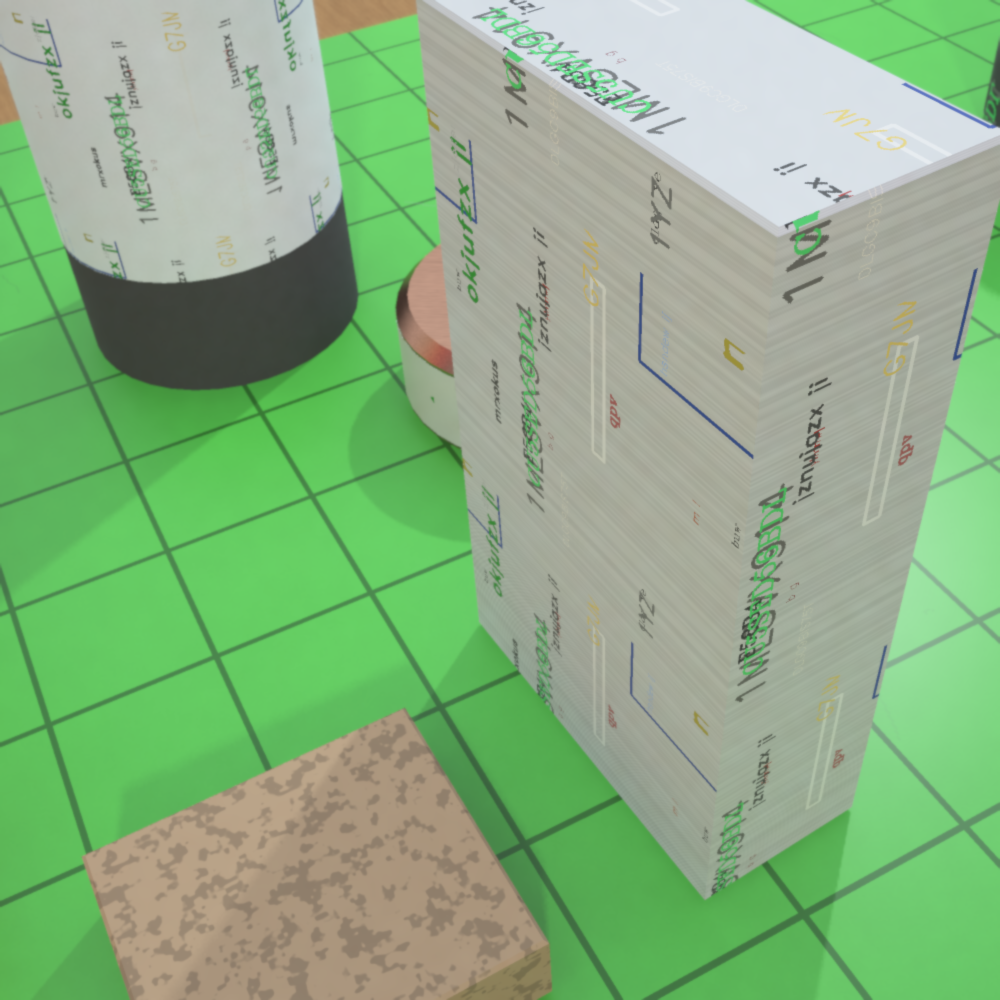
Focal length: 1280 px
how far between the box at (322,887) and point (376,932) ~1.5 cm
As seen in the photo, which lies farther from the camera: point (540,459) or point (53,240)? point (53,240)
Guess how far the box at (322,887) is from the lens. ~24.9 cm
